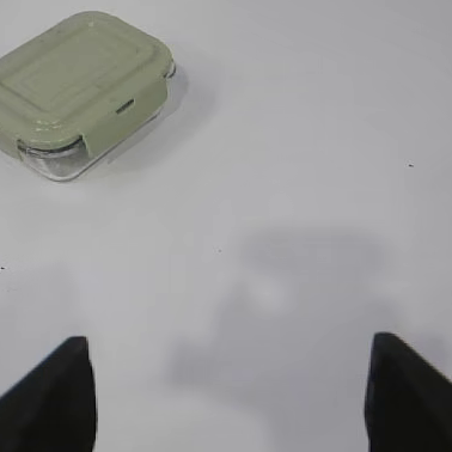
Along its own axes, the gripper should go toward the lunch box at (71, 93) by 104 millimetres left and 4 millimetres up.
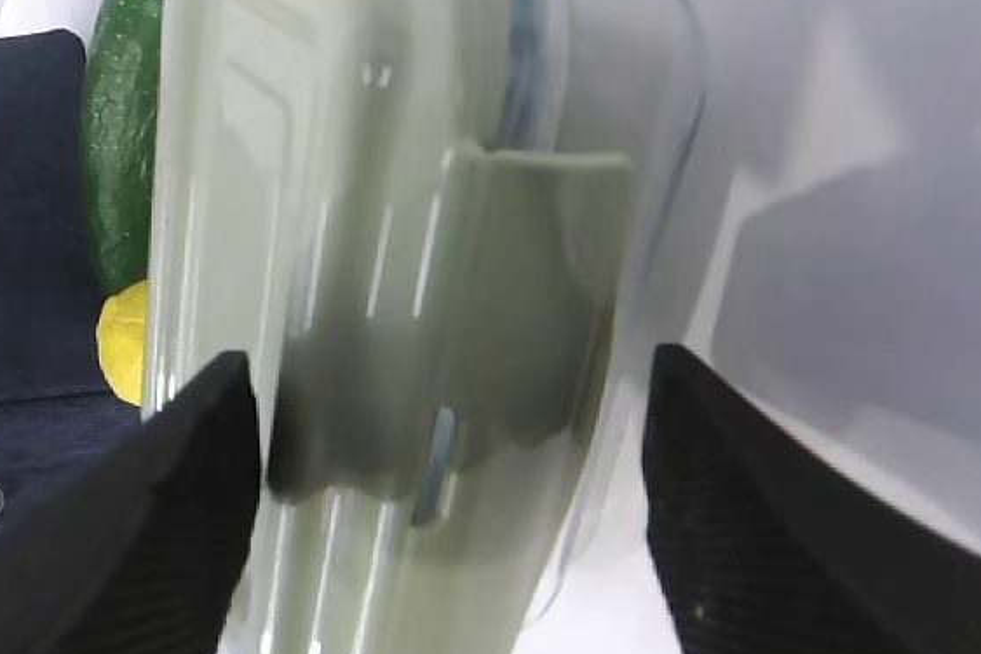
Along its own axes, the gripper should go toward the box at (382, 189) by 7 millimetres left and 38 millimetres up.
